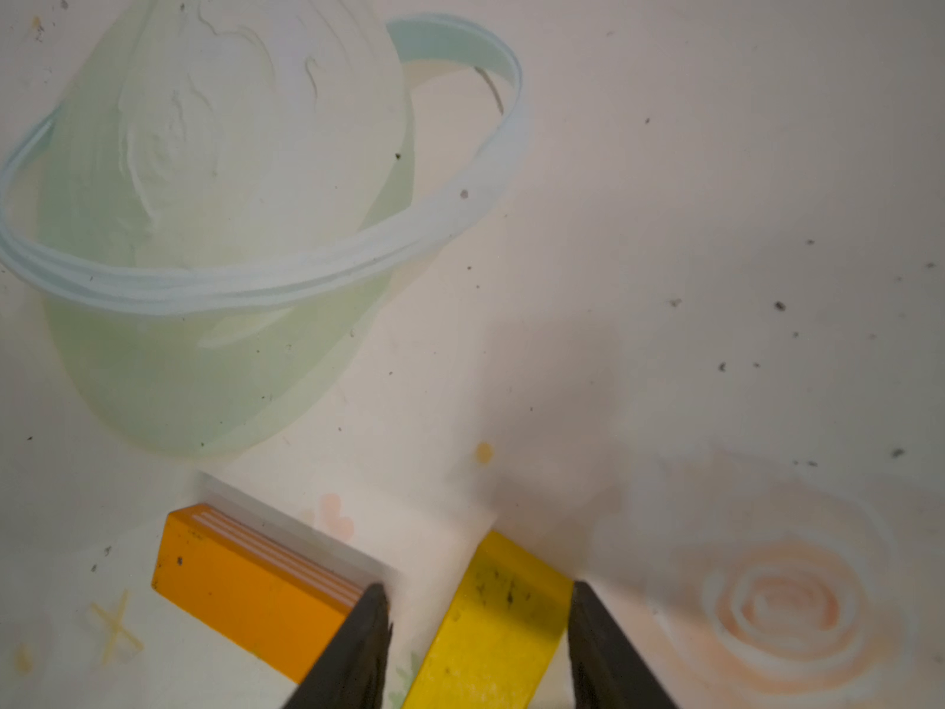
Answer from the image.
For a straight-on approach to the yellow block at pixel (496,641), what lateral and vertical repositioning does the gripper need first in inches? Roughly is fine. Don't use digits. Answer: zero inches right, one inch down
